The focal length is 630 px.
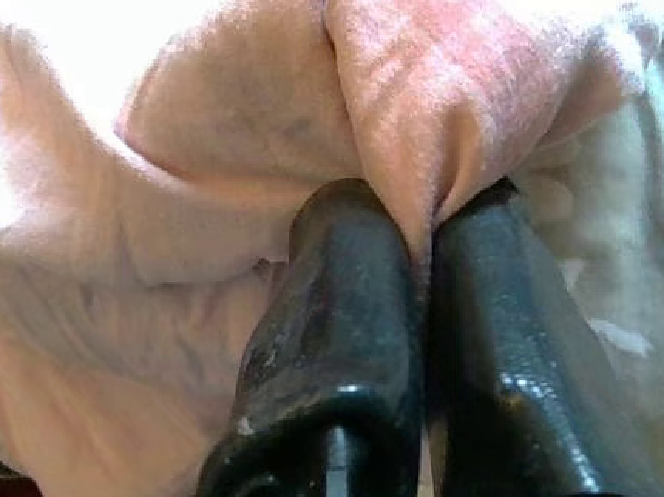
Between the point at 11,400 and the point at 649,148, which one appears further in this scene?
the point at 11,400

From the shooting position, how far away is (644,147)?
5.45 inches

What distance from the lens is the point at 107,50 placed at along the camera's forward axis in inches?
4.63

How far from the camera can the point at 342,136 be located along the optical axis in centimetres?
8.0

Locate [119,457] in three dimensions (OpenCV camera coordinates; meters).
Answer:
(-0.064, 0.064, 0.189)

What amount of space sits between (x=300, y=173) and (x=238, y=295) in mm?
47

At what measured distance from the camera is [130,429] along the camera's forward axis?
0.605 ft

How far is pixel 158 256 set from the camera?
0.383 feet

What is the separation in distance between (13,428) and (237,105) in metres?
0.161

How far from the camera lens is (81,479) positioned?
200 millimetres

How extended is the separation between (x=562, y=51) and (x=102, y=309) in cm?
11.6

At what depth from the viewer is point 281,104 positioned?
0.084 m

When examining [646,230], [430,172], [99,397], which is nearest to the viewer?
[430,172]

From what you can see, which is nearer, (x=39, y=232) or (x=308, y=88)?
(x=308, y=88)

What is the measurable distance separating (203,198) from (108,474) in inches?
5.19

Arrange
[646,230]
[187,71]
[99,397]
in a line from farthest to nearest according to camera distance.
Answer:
1. [99,397]
2. [646,230]
3. [187,71]

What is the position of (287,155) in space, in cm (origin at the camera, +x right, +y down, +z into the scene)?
(-0.6, -1.3, 8.9)

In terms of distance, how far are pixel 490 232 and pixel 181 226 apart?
0.059m

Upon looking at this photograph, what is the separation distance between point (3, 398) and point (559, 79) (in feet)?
0.626

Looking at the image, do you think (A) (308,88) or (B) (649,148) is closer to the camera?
(A) (308,88)

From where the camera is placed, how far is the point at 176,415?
0.174m

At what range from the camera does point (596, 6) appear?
2.84 inches

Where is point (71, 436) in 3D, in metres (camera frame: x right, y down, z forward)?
(-0.080, 0.058, 0.195)
